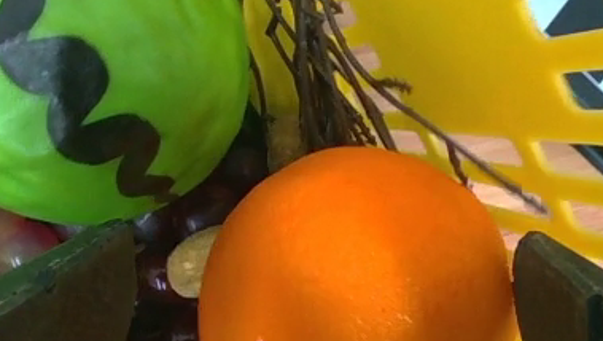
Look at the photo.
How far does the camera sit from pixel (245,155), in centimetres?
Approximately 20 centimetres.
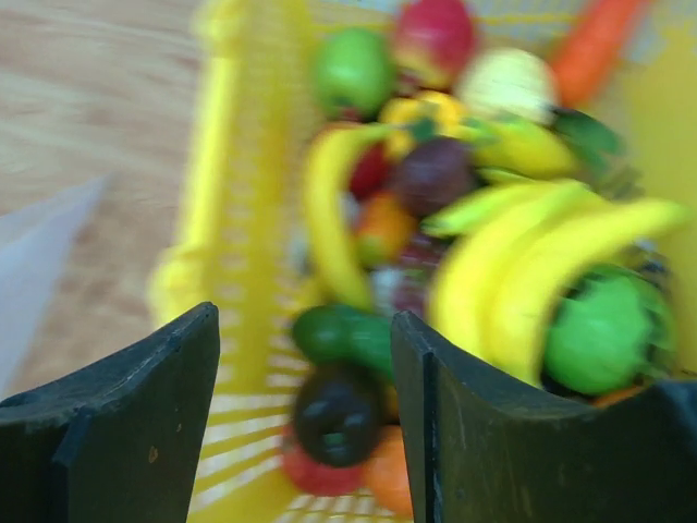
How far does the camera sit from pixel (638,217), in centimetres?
Approximately 29 centimetres.
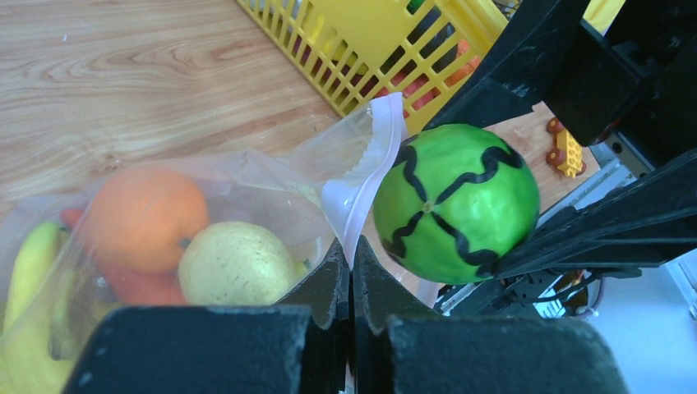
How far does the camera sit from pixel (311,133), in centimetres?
Approximately 42 centimetres.
